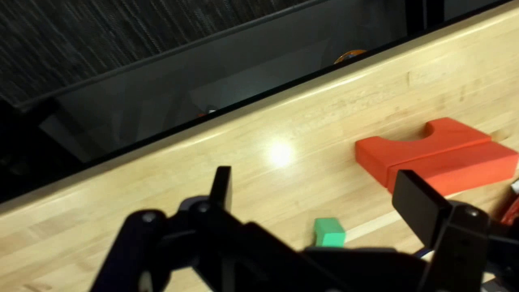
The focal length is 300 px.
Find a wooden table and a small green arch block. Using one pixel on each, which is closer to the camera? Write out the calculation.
Wooden table: pixel (260, 162), depth ≈ 40.8 cm
Small green arch block: pixel (331, 235), depth ≈ 45.0 cm
Compare the depths: 40.8 < 45.0
Answer: wooden table
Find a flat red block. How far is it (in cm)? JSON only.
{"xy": [458, 168], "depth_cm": 33.9}
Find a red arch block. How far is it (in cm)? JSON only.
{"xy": [429, 142], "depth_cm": 39.2}
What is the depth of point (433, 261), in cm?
8.1
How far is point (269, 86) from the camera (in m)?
1.388
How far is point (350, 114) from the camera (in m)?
0.408
